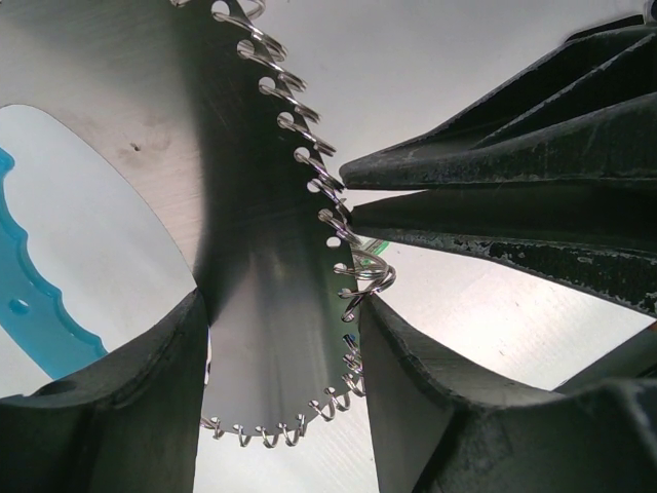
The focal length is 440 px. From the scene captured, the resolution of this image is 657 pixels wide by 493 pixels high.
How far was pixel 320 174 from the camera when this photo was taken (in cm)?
12.1

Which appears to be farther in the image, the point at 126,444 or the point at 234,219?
the point at 234,219

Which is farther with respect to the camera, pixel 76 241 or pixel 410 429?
pixel 76 241

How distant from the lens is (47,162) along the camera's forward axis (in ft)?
1.018

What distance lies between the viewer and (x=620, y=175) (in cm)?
8.9

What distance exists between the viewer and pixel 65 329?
5.69 inches

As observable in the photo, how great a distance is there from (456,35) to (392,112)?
0.058 m

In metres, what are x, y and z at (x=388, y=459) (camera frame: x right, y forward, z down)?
(0.014, 0.108, 0.052)

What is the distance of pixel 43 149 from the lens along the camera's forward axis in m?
0.309

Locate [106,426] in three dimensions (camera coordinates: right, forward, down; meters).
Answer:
(-0.032, 0.060, 0.026)

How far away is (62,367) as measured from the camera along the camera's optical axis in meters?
0.151

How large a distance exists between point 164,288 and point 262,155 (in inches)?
9.03

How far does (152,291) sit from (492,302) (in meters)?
0.236

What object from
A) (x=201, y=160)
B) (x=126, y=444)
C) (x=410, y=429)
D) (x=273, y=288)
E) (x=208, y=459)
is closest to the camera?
(x=126, y=444)

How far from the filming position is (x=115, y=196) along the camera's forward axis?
30.9 centimetres

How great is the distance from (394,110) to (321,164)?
18.2cm

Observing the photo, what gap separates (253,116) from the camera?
0.112 meters
